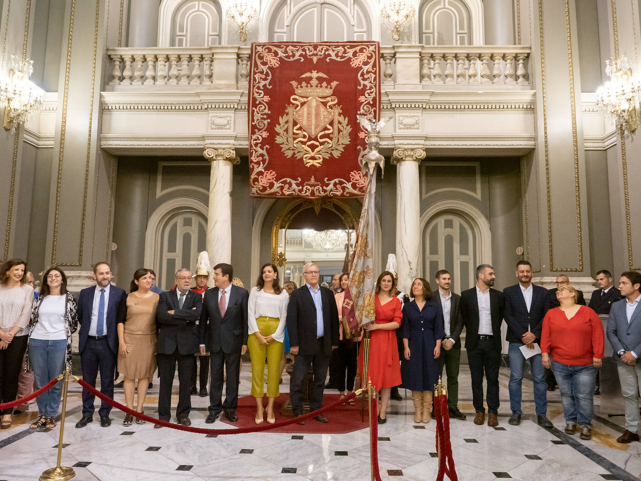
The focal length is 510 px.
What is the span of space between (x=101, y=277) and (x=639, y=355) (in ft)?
15.2

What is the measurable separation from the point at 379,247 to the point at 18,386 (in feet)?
20.7

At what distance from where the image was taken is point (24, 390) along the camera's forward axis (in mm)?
4898

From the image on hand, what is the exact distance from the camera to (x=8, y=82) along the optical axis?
23.9 ft

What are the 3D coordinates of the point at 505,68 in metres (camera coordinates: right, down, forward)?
(3.11, -2.89, 8.52)

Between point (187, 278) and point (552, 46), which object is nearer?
point (187, 278)

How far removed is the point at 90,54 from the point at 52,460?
6888 mm

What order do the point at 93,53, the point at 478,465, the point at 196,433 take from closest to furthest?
the point at 478,465 → the point at 196,433 → the point at 93,53

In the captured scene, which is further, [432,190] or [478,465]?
[432,190]

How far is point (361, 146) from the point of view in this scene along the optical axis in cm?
810

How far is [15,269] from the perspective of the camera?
4.49 meters

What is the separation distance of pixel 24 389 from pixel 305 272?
297cm

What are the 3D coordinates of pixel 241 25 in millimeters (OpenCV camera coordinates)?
(-1414, -3837, 9055)

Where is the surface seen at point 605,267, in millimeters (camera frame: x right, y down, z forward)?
(4552, 425, 8094)

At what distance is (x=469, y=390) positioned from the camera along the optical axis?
6.58 metres

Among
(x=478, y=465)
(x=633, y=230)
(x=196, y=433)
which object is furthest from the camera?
(x=633, y=230)

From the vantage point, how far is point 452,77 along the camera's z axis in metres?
8.41

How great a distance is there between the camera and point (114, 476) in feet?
11.1

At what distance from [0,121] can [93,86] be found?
1.58m

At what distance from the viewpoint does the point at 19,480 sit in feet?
10.6

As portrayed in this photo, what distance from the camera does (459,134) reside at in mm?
8242

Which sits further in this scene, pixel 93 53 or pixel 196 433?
pixel 93 53

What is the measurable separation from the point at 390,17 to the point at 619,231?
17.2 feet
